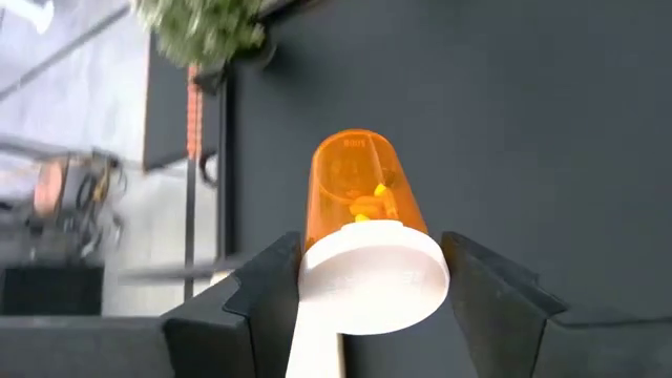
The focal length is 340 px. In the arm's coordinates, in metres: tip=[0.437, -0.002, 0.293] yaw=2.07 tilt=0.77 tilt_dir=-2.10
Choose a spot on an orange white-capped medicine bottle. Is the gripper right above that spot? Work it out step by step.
Orange white-capped medicine bottle: at (374, 277)
Going straight down, the gripper lands at: (370, 252)
Offset right in the image: about 0.008 m
Offset up in the image: about -0.009 m
Image right, in the arm's axes = (cos(yaw), sin(yaw)) = (cos(2.07), sin(2.07)) = (-0.479, 0.878)
Image up, in the arm's axes = (-sin(yaw), cos(yaw)) = (-0.878, -0.479)
Move = offset right * image right + offset up * image up = 0.008 * (-0.479, 0.878) + (-0.009) * (-0.878, -0.479) = (0.004, 0.011) m
Goal = tip + move = (0.437, -0.002) + (0.004, 0.011) = (0.441, 0.009) m
Distance to move = sqrt(0.004^2 + 0.011^2) = 0.012 m
Lined up (within 0.02 m)? 0.012 < 0.02, so yes
